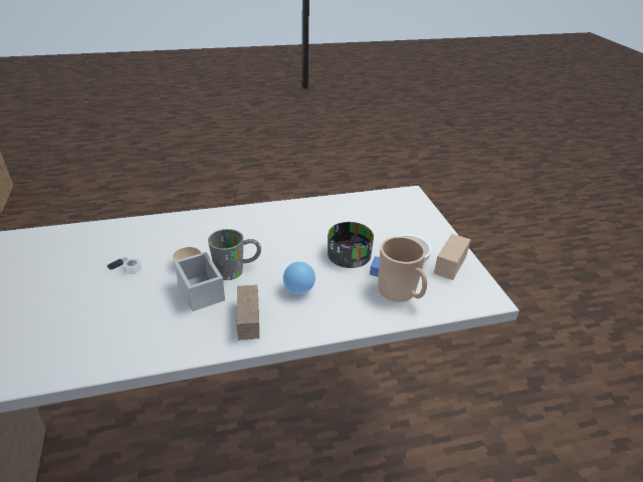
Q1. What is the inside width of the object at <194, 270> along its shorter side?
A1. roughly 55 mm

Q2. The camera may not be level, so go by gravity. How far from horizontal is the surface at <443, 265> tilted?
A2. roughly 90°

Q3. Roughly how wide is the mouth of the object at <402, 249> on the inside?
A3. roughly 80 mm

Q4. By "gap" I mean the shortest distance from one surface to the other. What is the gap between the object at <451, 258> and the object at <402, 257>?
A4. roughly 60 mm

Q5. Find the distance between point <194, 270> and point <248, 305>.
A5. roughly 175 mm

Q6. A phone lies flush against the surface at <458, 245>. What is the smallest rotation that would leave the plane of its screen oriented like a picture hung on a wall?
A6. roughly 89°

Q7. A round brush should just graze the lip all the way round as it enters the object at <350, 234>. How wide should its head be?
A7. roughly 100 mm

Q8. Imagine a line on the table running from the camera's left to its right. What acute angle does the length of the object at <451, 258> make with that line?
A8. roughly 60°

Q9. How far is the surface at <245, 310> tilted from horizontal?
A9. roughly 0°

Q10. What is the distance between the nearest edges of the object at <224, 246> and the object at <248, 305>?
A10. roughly 67 mm

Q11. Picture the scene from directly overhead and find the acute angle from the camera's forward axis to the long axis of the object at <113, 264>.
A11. roughly 40°

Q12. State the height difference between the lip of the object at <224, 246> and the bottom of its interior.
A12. roughly 84 mm

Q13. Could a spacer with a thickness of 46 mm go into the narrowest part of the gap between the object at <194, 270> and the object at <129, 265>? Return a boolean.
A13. true

